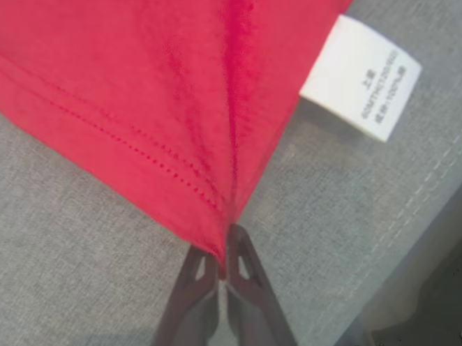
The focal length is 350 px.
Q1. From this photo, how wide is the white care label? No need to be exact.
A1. 0.03 m

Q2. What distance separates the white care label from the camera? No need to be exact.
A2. 0.10 m

